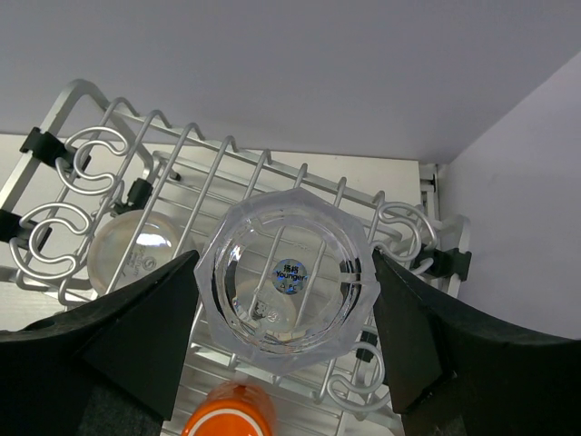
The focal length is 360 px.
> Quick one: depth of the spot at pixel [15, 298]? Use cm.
roughly 44.1 centimetres
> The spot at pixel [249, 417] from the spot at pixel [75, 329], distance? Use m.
roughly 0.280 metres
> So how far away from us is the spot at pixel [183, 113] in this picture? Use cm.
roughly 41.8 centimetres
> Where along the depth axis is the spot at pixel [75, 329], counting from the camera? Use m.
roughly 0.071 metres
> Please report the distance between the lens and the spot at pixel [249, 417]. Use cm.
roughly 30.6 centimetres
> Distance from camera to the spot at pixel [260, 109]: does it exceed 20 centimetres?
yes
